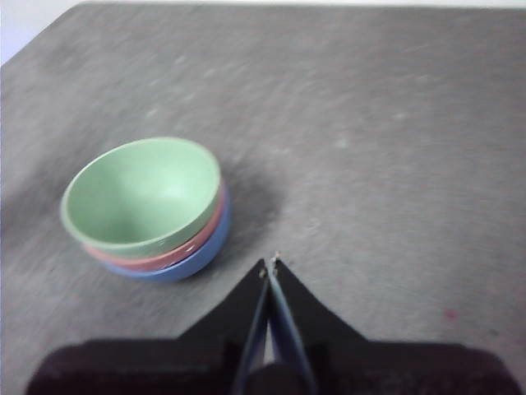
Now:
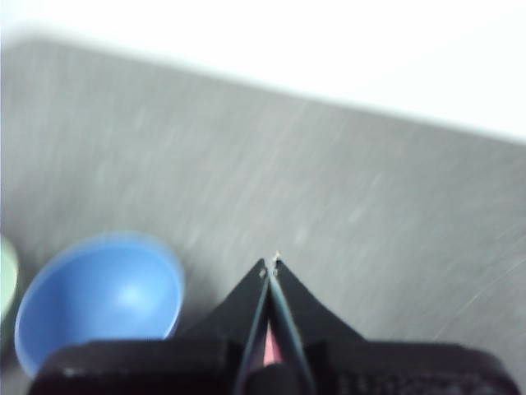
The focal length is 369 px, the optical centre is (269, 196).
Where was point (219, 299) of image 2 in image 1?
[259, 207]
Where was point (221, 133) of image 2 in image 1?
[257, 58]
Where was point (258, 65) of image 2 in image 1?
out of view
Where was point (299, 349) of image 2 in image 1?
on the gripper
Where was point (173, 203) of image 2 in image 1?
[214, 128]
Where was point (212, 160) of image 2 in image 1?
[249, 84]
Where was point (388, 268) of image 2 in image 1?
[431, 165]
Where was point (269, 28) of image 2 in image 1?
out of view
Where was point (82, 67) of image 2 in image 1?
[126, 18]
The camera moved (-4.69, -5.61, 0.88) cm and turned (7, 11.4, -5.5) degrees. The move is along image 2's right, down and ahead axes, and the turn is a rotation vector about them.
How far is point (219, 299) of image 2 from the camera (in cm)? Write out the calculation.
Match in image 1: (259, 207)
Lens distortion: small
Without the rotation = (259, 207) rotated by (-7, -11.4, 5.5) degrees = (180, 249)
Disparity in y = 249 − 299 = -50 px
Pixels from centre = 249 − 196 = 53 px
Depth = (focal length × move down − pixels from centre × move ahead) / disparity = (369 × (-5.61) − 53 × 0.88) / (-50) = (-2070.09 − 46.64) / (-50) = -2116.73 / (-50) = 42.3 cm
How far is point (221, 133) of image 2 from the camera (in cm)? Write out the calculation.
Match in image 1: (257, 58)
Lens distortion: small
Without the rotation = (257, 58) rotated by (-7, -11.4, 5.5) degrees = (195, 101)
Disparity in y = 101 − 133 = -32 px
Pixels from centre = 101 − 196 = -95 px
Depth = (focal length × move down − pixels from centre × move ahead) / disparity = (369 × (-5.61) − (-95) × 0.88) / (-32) = (-2070.09 − (-83.6)) / (-32) = -1986.49 / (-32) = 62.1 cm
